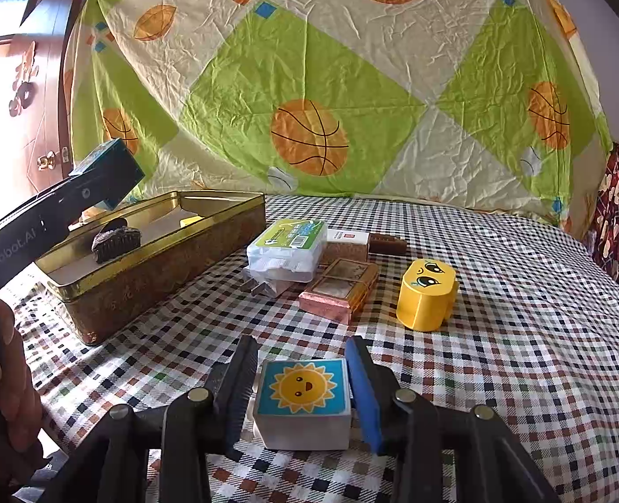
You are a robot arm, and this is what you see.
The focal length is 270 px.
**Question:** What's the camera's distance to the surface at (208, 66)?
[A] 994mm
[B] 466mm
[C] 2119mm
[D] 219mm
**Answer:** B

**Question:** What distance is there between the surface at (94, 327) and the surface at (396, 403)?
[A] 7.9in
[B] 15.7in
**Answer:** A

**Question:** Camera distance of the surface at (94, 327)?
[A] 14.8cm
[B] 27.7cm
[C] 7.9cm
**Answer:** A

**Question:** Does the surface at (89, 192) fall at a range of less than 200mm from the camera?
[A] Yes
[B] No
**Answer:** A

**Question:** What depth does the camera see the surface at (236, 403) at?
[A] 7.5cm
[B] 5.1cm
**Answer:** A

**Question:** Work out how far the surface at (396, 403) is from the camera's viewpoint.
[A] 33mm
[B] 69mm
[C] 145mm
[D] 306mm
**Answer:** B

